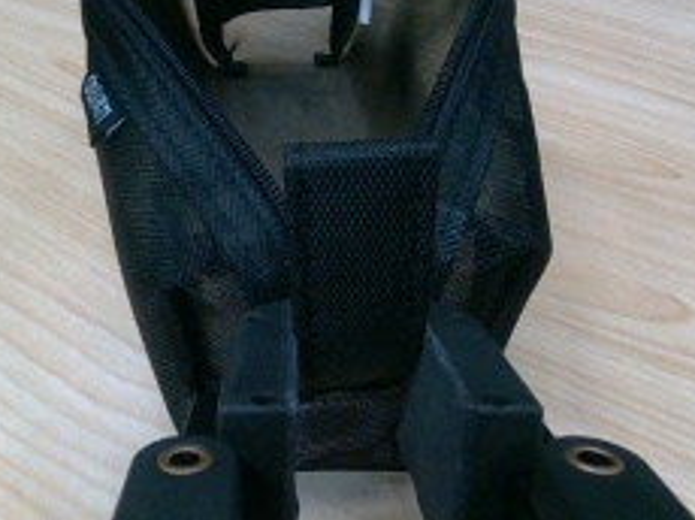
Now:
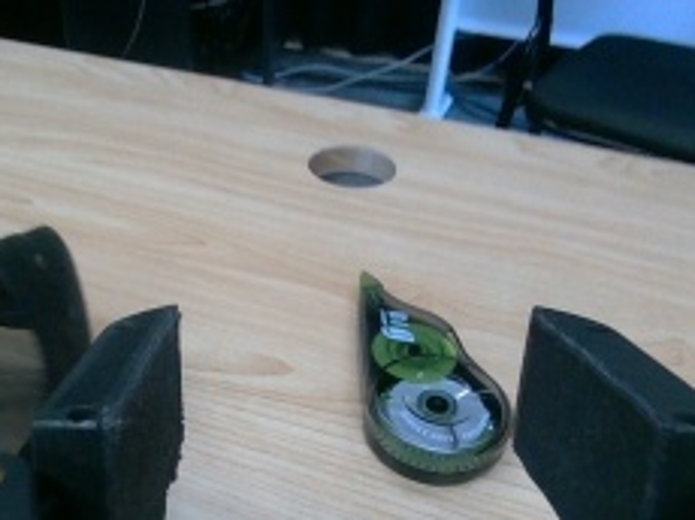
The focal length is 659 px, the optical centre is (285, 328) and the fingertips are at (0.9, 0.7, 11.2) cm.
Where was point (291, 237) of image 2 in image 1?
out of view
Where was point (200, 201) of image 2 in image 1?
[648, 112]
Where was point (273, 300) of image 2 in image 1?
out of view
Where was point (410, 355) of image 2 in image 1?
out of view
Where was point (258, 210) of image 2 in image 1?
out of view
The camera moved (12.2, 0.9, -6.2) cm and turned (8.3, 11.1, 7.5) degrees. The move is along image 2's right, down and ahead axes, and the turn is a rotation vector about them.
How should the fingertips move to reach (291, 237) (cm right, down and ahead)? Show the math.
Match in image 1: out of view, so can't triangulate
Depth ≈ 31.9 cm
Right of the camera = (x − centre x) × depth ÷ focal length = (291 − 285) × 31.9 ÷ 659 = 0.3 cm
Down from the camera = (y − centre y) × depth ÷ focal length = (237 − 328) × 31.9 ÷ 659 = -4.4 cm
Offset = (right, down, depth) − fingertips = (0.3, -4.4, 31.9) − (0.9, 0.7, 11.2) = (-0.6, -5.1, 20.7) cm
Would the fingertips close on that exact spot? no
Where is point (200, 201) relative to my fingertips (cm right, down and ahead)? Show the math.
Match in image 1: (648, 112)
Lens distortion: small
Without the rotation = (648, 112) rotated by (-8.3, -11.1, -7.5) degrees = (465, 194)
Disparity in x = 465 − 200 = 265 px
Pixels from centre = 465 − 285 = 180 px
Depth = (focal length × move right − pixels from centre × move ahead) ÷ disparity = (659 × 12.2 − 180 × (-6.2)) ÷ 265 = (8039.8 − (-1116)) ÷ 265 = 9155.8 ÷ 265 = 34.6 cm
Right of the camera = (x − centre x) × depth ÷ focal length = (200 − 285) × 34.6 ÷ 659 = -4.5 cm
Down from the camera = (y − centre y) × depth ÷ focal length = (201 − 328) × 34.6 ÷ 659 = -6.7 cm
Offset = (right, down, depth) − fingertips = (-4.5, -6.7, 34.6) − (0.9, 0.7, 11.2) = (-5.4, -7.4, 23.4) cm
Would the fingertips close on that exact spot? no
